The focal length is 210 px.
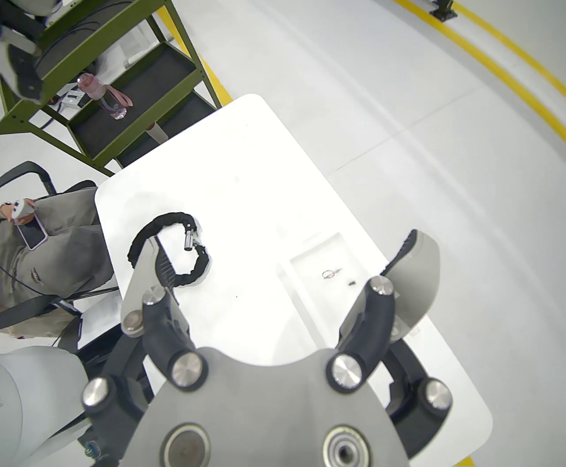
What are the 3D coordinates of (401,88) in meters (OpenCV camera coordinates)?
(0.782, -0.850, 1.238)

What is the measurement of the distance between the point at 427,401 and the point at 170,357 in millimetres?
84

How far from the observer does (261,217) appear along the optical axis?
20.58 inches

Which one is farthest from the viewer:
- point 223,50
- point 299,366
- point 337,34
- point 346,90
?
point 223,50

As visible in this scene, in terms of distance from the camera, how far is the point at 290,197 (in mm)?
523

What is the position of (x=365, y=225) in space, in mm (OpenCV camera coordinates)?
(460, 0, 1068)

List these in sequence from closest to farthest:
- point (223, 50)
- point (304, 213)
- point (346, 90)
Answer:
point (304, 213)
point (346, 90)
point (223, 50)

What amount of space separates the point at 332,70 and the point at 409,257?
166.5 cm

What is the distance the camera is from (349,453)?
4.5 cm

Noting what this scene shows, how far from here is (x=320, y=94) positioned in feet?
4.29

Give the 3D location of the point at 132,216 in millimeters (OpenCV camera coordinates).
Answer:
(-397, -26, 582)

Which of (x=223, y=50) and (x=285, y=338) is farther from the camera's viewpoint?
(x=223, y=50)

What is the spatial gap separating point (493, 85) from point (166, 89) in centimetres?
191.6

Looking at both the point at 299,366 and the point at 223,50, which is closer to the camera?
the point at 299,366

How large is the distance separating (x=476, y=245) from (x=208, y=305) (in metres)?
1.24

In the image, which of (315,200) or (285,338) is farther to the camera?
(315,200)

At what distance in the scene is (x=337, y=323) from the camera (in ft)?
1.38

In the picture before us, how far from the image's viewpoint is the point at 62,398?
1.297ft

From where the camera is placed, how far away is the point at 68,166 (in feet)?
5.13

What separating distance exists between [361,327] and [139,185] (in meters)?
0.70

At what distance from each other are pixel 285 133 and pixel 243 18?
1.79 meters

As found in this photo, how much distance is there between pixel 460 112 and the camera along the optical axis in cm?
114.5

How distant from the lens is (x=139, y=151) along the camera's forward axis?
1.23 m
